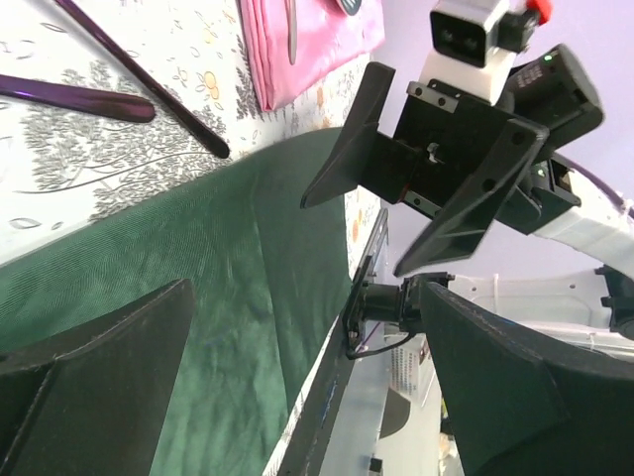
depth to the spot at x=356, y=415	68cm
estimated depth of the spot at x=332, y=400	51cm
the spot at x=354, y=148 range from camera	30cm
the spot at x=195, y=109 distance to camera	21cm
